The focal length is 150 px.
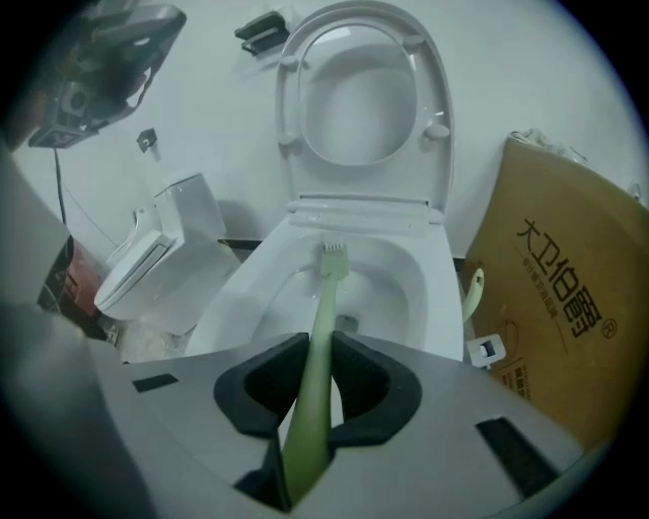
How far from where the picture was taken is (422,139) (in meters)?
0.21

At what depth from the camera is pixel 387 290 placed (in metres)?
0.32

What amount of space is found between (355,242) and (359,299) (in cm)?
16.7

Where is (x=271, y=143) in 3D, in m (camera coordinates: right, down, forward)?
(-0.222, -0.485, 0.551)

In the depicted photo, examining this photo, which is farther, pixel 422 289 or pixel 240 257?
pixel 240 257

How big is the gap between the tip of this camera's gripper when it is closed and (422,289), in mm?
168

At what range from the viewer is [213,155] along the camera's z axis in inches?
25.21

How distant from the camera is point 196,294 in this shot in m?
0.65

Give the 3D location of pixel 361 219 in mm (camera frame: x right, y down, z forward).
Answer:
(80, -76, 306)

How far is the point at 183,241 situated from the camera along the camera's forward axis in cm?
48.9

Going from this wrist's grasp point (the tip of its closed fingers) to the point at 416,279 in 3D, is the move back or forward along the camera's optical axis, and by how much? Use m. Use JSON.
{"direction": "forward", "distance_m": 0.107}

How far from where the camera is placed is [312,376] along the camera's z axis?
0.08 metres

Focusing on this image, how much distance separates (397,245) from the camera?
259 mm

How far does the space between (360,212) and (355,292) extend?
0.21 meters

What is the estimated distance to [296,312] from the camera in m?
0.36

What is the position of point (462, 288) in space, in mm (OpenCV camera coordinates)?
(712, 164, 608)

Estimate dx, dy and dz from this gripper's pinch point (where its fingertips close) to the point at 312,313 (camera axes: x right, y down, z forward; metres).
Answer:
(-0.020, 0.098, 0.277)

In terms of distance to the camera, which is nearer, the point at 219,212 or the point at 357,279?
the point at 357,279

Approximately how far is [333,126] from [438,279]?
1.243 feet

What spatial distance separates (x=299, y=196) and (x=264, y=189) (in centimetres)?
45.4

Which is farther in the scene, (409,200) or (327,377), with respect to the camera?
(409,200)

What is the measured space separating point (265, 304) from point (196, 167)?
1.03 m

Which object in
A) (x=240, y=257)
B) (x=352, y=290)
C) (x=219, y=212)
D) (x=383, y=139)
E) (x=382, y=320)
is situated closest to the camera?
(x=383, y=139)

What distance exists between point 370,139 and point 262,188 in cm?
60.7

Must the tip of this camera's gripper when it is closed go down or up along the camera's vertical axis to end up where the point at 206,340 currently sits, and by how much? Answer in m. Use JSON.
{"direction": "down", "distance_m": 0.066}

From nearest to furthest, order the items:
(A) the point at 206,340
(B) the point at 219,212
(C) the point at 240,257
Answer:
(A) the point at 206,340
(B) the point at 219,212
(C) the point at 240,257

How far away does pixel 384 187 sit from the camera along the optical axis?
0.29 meters
